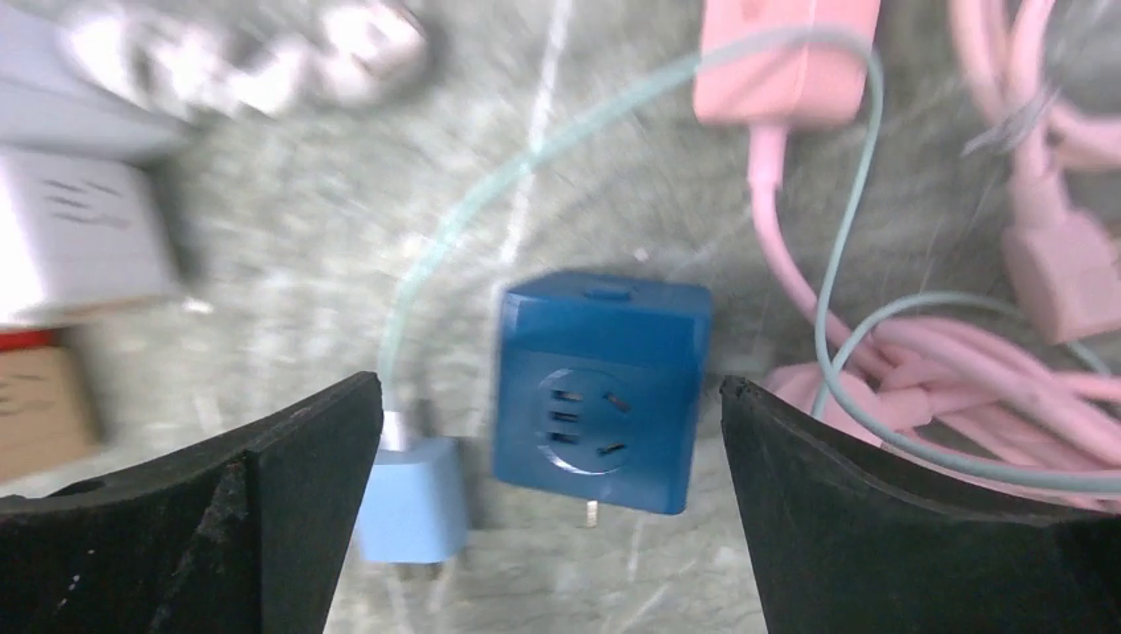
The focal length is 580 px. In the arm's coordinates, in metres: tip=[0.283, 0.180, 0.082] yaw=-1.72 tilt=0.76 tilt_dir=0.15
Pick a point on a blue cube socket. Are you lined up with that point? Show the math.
Blue cube socket: at (604, 333)
Going straight down, the gripper lands at: (562, 374)
Gap right in the picture ≈ 0.011 m
Gap up in the picture ≈ 0.012 m
Picture right, in the arm's axes = (cos(yaw), sin(yaw)) = (cos(-1.72), sin(-1.72)) = (-0.149, -0.989)
Picture up, in the arm's axes = (-sin(yaw), cos(yaw)) = (0.989, -0.149)
Move = gap right · picture right + gap up · picture up = 0.011 · (-0.149, -0.989) + 0.012 · (0.989, -0.149) = (0.010, -0.013) m
New position = tip + move = (0.283, 0.180) + (0.010, -0.013) = (0.293, 0.167) m
Distance to move = √(0.010² + (-0.013)²) = 0.016 m
Lined up (within 0.02 m)? 0.016 < 0.02, so yes
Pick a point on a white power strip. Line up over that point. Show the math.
White power strip: at (83, 241)
Going straight down, the gripper lands at: (562, 374)
Gap right in the picture ≈ -0.192 m
Gap up in the picture ≈ 0.036 m
Picture right, in the arm's axes = (cos(yaw), sin(yaw)) = (cos(-1.72), sin(-1.72)) = (-0.149, -0.989)
Picture up, in the arm's axes = (-sin(yaw), cos(yaw)) = (0.989, -0.149)
Move = gap right · picture right + gap up · picture up = -0.192 · (-0.149, -0.989) + 0.036 · (0.989, -0.149) = (0.064, 0.185) m
New position = tip + move = (0.283, 0.180) + (0.064, 0.185) = (0.347, 0.365) m
Distance to move = √(0.064² + 0.185²) = 0.196 m
Lined up before moving (within 0.02 m)? 0.196 ≥ 0.02, so no
